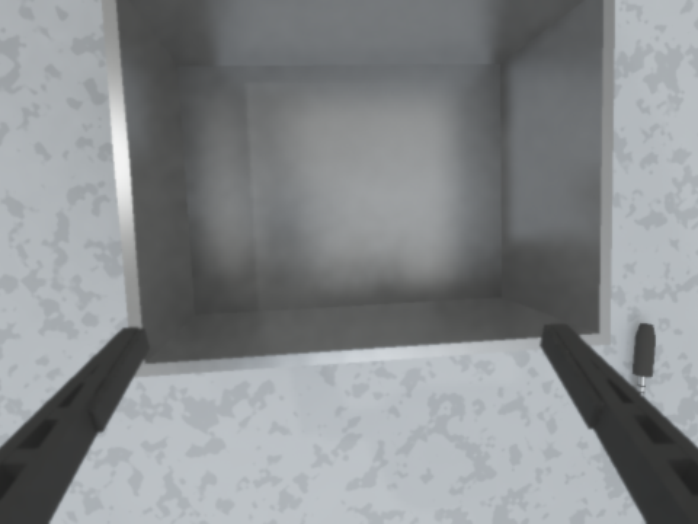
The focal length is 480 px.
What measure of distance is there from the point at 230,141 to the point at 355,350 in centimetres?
12.2

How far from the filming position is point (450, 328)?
0.184 meters

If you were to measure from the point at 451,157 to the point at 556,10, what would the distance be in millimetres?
77

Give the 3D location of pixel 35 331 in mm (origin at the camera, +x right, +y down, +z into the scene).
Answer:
(-148, 33, 223)

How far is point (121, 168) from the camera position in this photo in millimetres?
144

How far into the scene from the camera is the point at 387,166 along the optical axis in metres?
0.232

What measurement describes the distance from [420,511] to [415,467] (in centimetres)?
2.5

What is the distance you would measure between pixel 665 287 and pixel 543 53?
0.149 metres

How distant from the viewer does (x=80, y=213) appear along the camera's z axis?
22.0cm

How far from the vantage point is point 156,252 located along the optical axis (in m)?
0.169

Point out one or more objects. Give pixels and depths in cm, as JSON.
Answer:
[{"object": "plug", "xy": [644, 354], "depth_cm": 25.2}, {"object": "bin", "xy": [361, 176], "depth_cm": 23.1}]

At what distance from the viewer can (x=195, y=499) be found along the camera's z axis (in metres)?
0.239

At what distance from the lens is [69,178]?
0.219 m

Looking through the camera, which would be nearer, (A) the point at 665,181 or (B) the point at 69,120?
(B) the point at 69,120

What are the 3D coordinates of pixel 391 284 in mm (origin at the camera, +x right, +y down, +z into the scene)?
(21, 11, 238)

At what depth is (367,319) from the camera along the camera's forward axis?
204mm
